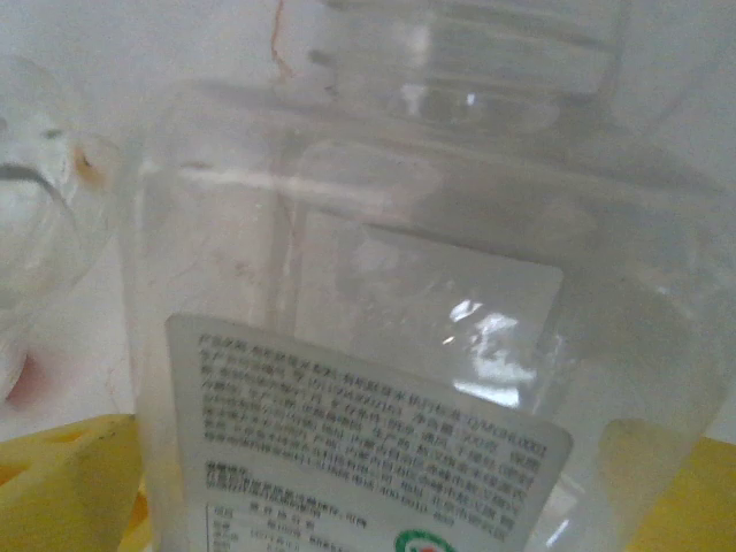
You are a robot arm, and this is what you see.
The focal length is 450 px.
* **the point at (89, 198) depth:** 13.4 centimetres
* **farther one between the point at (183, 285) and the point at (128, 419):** the point at (183, 285)
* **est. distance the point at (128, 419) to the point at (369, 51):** 8.9 centimetres
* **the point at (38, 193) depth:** 13.9 centimetres
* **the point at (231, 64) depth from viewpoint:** 10.4 centimetres
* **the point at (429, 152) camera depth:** 9.8 centimetres
